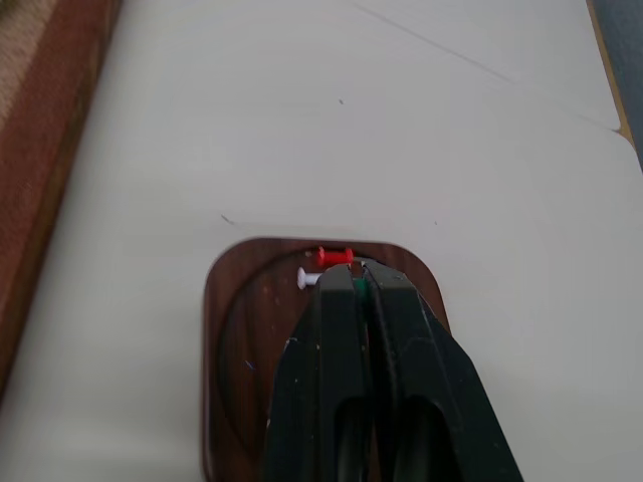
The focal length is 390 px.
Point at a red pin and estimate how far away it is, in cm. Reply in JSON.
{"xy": [325, 258], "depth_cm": 14.3}
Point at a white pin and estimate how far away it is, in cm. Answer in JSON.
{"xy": [304, 278], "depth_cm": 13.8}
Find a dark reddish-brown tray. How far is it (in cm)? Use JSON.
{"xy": [253, 303], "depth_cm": 13.0}
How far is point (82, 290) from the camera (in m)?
0.122
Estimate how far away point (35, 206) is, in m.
0.118
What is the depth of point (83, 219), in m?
0.132
